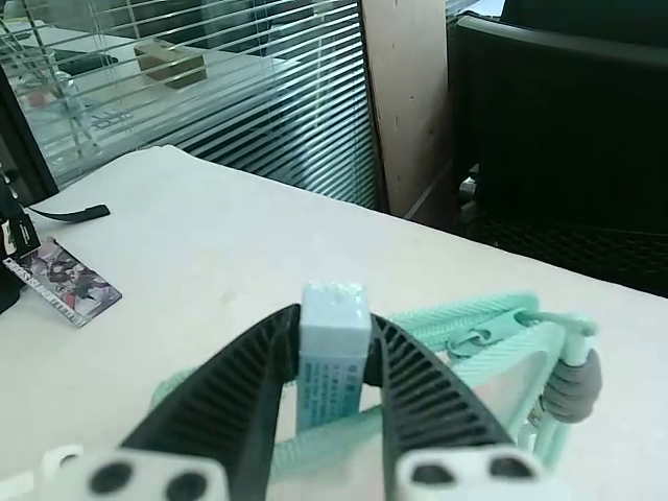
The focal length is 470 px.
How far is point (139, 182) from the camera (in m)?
0.64
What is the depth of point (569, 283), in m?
0.44
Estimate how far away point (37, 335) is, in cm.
43.0
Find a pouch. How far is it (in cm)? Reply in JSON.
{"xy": [469, 319], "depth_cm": 18.3}
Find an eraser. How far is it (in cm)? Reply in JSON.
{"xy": [335, 365], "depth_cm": 12.4}
